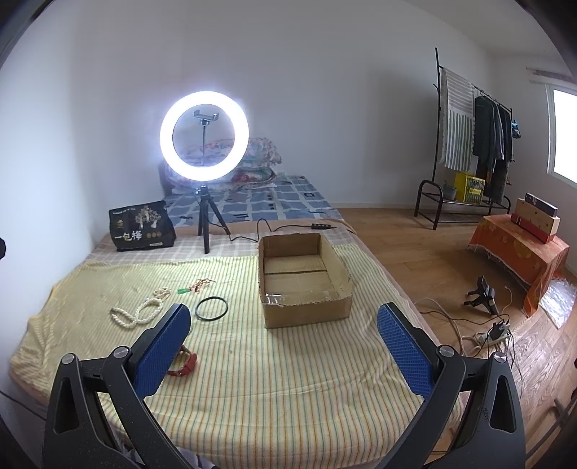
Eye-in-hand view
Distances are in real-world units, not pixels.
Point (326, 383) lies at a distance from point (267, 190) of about 47.2 inches.
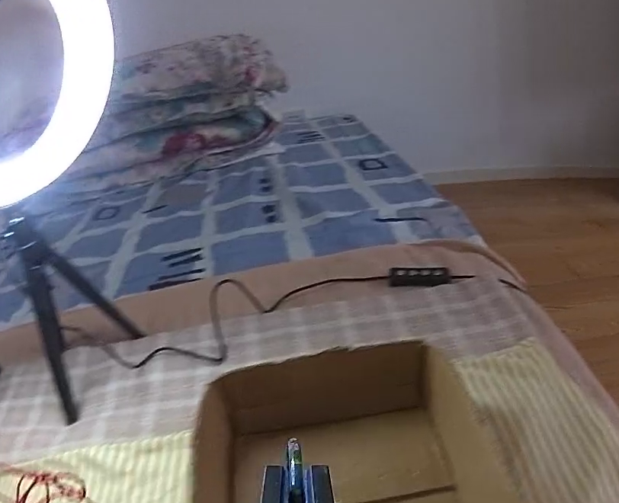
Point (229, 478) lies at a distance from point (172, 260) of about 17.8 inches.
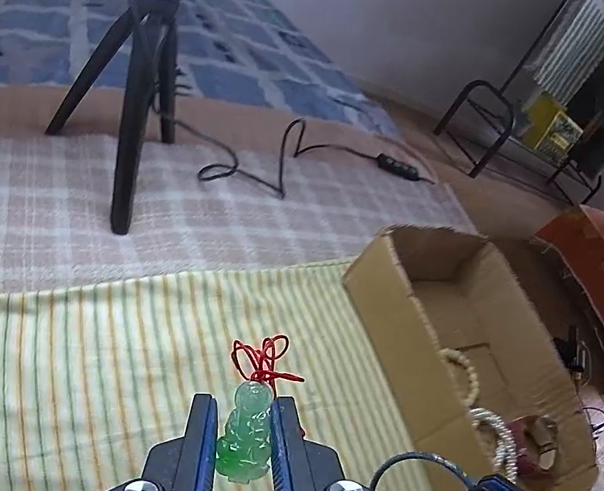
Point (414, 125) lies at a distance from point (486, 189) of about 17.2 inches.
